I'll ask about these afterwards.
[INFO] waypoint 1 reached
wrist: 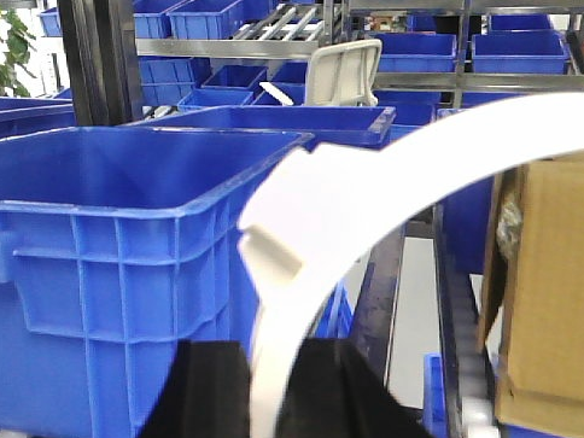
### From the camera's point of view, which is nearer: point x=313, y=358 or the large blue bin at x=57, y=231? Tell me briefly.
Should be point x=313, y=358.

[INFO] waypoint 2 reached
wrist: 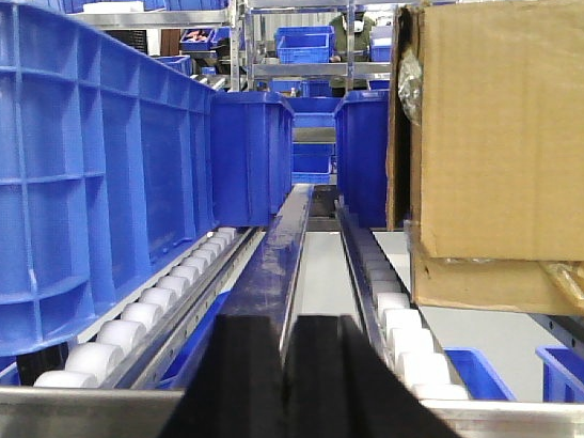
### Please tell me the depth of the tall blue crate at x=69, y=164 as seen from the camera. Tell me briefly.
Around 268 millimetres.

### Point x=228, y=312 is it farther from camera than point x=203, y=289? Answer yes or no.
no

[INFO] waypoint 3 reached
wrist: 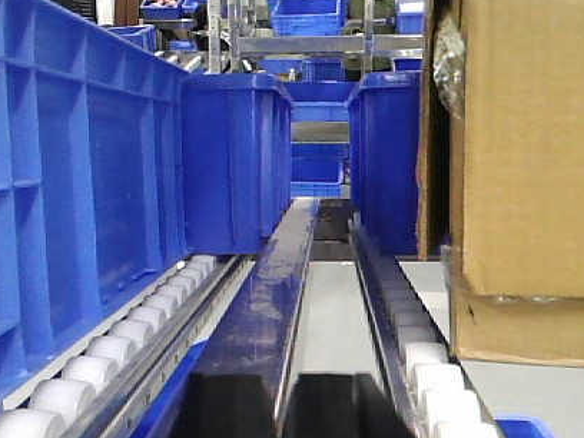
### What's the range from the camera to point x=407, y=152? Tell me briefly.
Maybe 649 millimetres.

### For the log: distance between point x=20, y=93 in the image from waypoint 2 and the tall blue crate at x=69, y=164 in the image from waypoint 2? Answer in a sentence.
I'd say 45 millimetres.

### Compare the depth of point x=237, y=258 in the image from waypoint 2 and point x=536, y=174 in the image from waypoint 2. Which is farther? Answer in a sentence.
Point x=237, y=258 in the image from waypoint 2 sits farther back.

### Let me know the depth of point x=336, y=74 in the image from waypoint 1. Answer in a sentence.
Point x=336, y=74 in the image from waypoint 1 sits about 2424 millimetres away.

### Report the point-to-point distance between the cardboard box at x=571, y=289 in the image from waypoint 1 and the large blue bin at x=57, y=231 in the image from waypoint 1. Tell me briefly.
approx 323 millimetres

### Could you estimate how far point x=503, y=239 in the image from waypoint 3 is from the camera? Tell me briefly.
Estimated at 328 millimetres.

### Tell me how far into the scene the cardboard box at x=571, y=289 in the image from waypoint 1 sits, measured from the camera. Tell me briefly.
Depth: 395 millimetres.

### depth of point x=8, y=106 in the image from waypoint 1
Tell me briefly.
Maybe 1226 millimetres.

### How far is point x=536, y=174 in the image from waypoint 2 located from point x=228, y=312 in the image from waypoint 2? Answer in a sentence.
My estimate is 201 millimetres.

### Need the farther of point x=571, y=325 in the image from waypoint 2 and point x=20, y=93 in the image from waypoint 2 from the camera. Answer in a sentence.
Point x=571, y=325 in the image from waypoint 2 is deeper.

